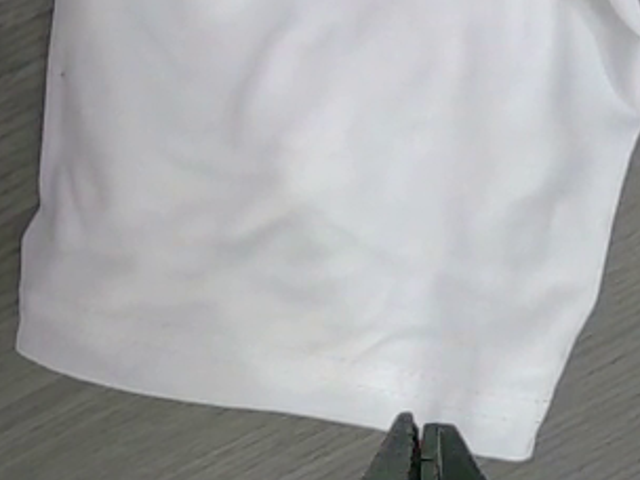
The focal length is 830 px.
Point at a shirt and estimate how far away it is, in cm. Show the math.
Position in the image: (337, 121)
Edge pixels: (46, 80), (633, 152)
Apparent span = √((633 − 46)² + (152 − 80)²) = 591 px
Actual span ≈ 15.6 cm
Depth = focal length × actual span / apparent span = 830 × 15.6 / 591 = 21.9 cm
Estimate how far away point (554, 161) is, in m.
0.23
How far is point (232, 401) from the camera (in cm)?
21.7
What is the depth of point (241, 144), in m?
0.21
